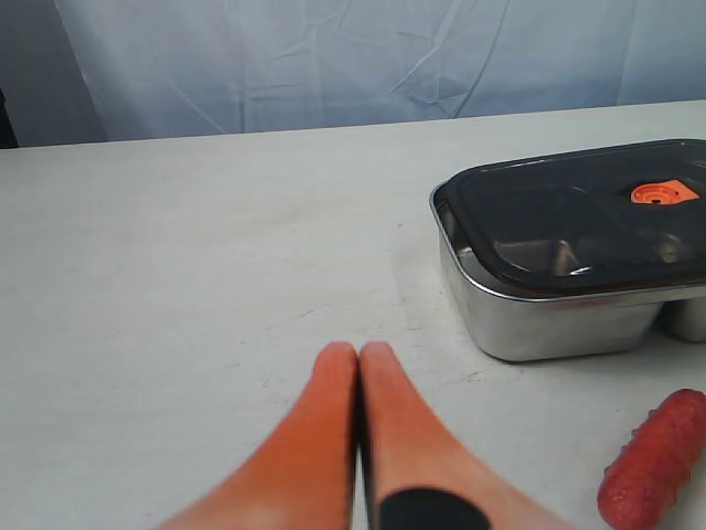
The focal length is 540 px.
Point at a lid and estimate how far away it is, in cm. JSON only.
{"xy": [611, 218], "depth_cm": 33.4}
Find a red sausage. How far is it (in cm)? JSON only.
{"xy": [643, 480], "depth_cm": 24.7}
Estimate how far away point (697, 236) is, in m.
0.306
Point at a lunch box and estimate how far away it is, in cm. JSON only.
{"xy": [571, 248], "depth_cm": 31.4}
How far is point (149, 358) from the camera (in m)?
0.363
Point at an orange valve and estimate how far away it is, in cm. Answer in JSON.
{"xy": [670, 192], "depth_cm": 34.4}
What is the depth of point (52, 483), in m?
0.292
